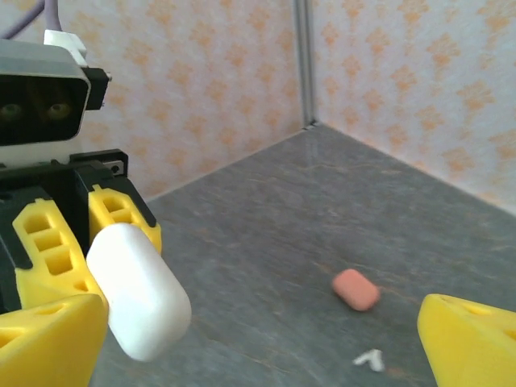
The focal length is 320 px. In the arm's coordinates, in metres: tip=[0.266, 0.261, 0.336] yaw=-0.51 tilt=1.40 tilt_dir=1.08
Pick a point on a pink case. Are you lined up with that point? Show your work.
Pink case: pixel (355, 289)
Where the gripper would land, going straight down: below the picture
Offset right in the picture ≈ 0.083 m
Offset up in the picture ≈ 0.212 m
Picture right, in the arm's axes = (cos(yaw), sin(yaw)) = (cos(-0.51), sin(-0.51)) = (0.873, -0.488)
Picture up, in the arm's axes = (-sin(yaw), cos(yaw)) = (0.488, 0.873)
Move = offset right × picture right + offset up × picture up = 0.083 × (0.873, -0.488) + 0.212 × (0.488, 0.873) = (0.176, 0.145) m
Target = tip + move = (0.266, 0.261) + (0.176, 0.145) = (0.442, 0.406) m
Distance to move = √(0.176² + 0.145²) = 0.228 m
Lined up (within 0.02 m)? 0.228 ≥ 0.02, so no
